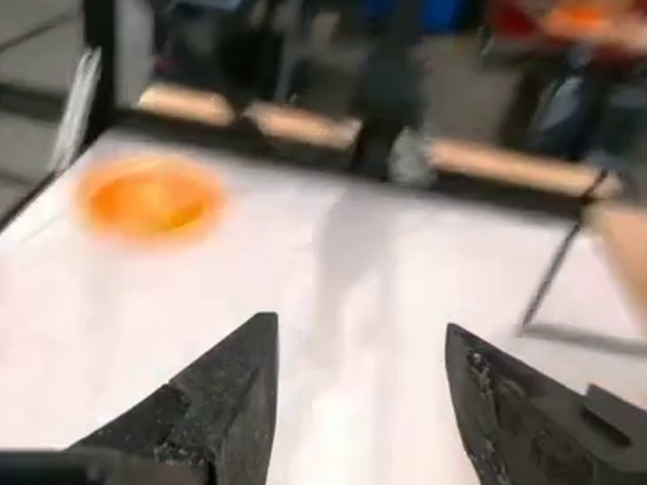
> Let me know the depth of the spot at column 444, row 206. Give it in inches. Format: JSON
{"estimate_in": 27.8}
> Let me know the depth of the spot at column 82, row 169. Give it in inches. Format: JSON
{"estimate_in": 24.9}
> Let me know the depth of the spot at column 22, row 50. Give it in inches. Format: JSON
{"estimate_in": 113.8}
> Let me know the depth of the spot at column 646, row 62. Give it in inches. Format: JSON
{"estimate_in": 114.7}
